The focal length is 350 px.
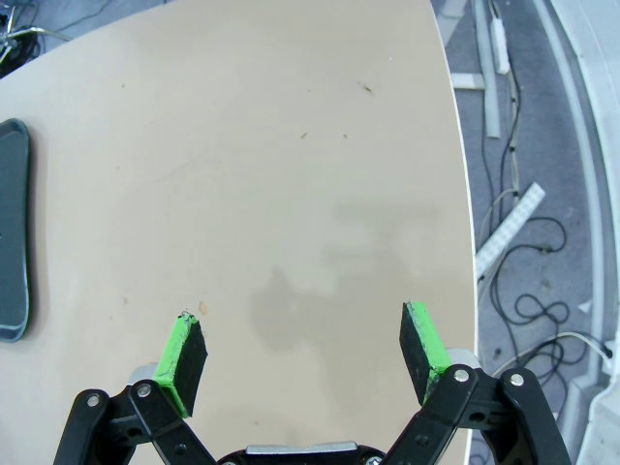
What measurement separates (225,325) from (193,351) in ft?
0.559

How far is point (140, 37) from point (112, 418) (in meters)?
0.362

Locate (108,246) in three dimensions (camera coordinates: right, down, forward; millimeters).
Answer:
(-190, 7, 292)

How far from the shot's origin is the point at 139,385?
8.7cm

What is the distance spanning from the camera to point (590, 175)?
95.7 centimetres

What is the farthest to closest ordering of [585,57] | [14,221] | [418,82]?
[585,57], [14,221], [418,82]

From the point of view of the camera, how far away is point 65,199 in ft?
0.978

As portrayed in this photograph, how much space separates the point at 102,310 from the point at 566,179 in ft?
4.272

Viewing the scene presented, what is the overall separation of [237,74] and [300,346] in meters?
0.242

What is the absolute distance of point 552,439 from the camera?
61 mm

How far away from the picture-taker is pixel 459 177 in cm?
26.7

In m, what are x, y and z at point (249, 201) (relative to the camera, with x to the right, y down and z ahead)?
(-0.050, -0.031, 0.282)

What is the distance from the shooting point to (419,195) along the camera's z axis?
0.889 ft

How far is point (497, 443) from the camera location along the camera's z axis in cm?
8.2

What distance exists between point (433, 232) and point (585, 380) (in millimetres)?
1266

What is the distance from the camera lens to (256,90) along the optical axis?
0.283 metres

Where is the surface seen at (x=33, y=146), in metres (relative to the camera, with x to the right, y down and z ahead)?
(-0.321, -0.108, 0.305)

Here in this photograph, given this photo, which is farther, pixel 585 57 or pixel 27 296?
pixel 585 57

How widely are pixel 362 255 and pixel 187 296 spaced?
0.151m

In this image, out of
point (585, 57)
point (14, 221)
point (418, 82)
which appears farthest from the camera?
point (585, 57)

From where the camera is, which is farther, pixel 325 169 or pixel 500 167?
pixel 500 167

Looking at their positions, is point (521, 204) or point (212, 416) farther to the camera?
point (521, 204)

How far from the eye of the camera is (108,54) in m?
0.298
